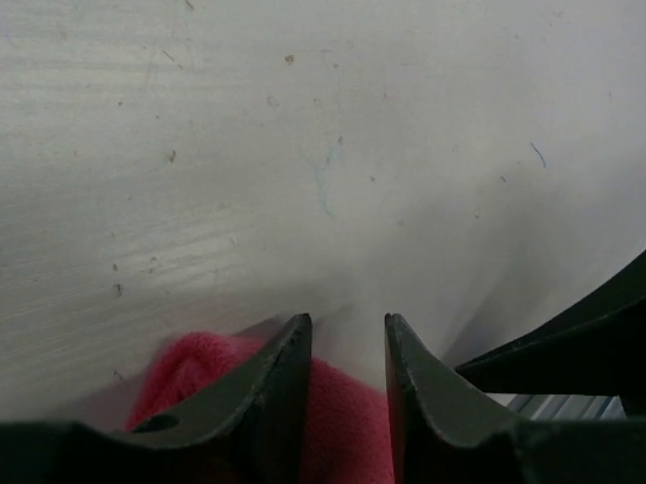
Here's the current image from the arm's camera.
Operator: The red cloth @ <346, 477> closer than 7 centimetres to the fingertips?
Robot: Yep.
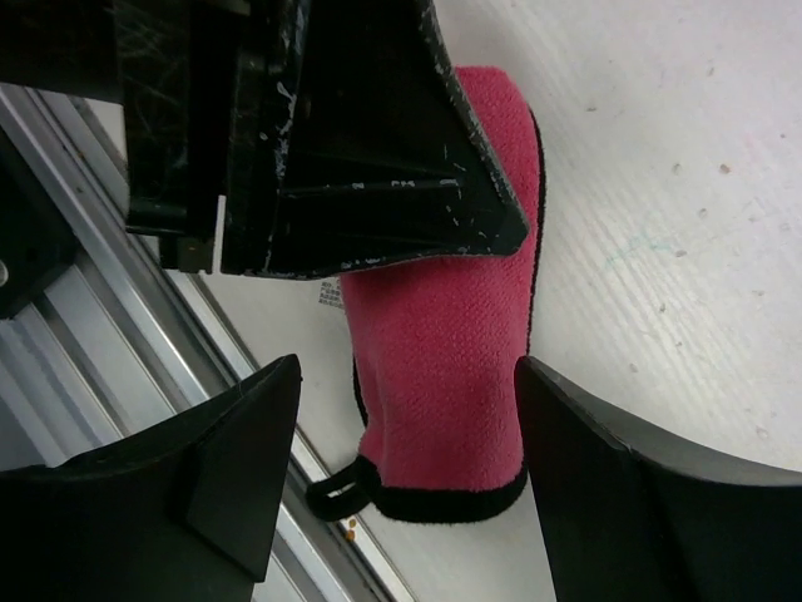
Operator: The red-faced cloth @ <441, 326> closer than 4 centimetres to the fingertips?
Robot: Yep.
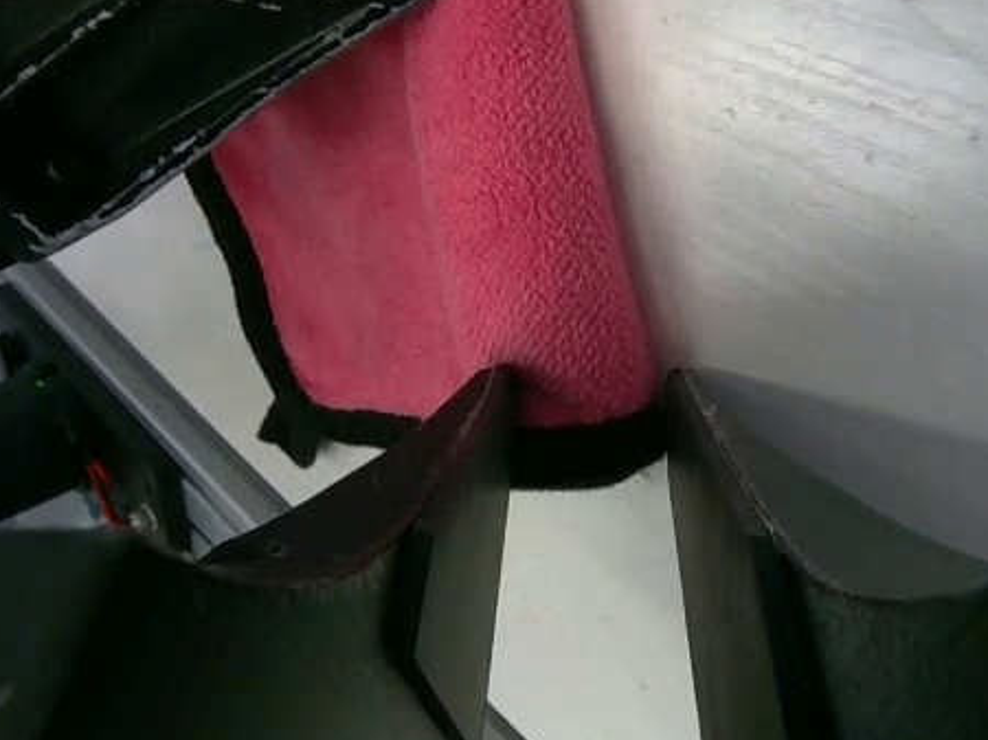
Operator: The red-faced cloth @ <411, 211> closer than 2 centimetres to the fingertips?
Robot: Nope.
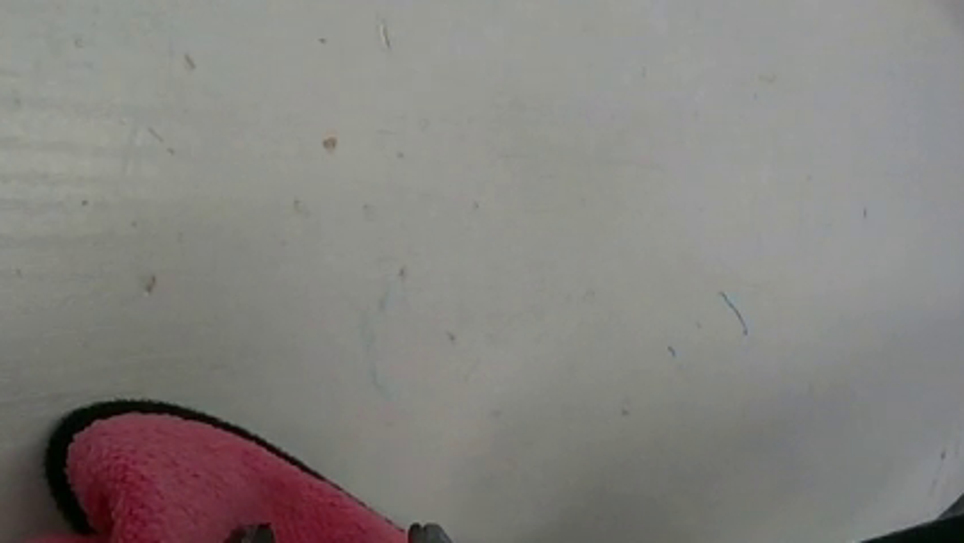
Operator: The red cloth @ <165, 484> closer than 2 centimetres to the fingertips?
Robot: Nope.
